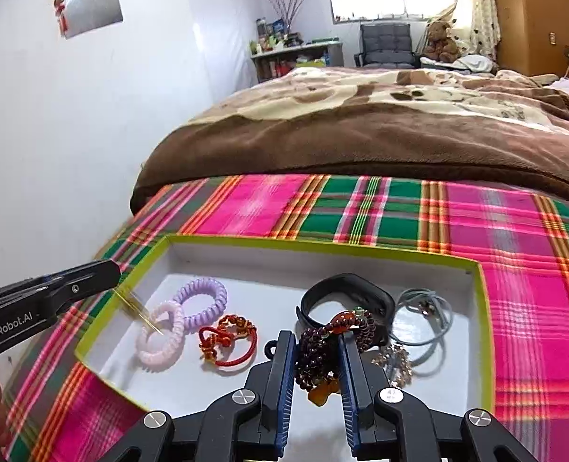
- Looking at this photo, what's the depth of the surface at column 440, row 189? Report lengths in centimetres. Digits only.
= 29.8
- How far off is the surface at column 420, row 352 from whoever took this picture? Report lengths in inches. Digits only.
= 6.2
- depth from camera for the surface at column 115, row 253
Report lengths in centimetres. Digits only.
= 33.7
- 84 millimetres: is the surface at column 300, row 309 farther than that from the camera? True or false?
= True.
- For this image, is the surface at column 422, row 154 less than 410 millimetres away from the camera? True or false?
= False.
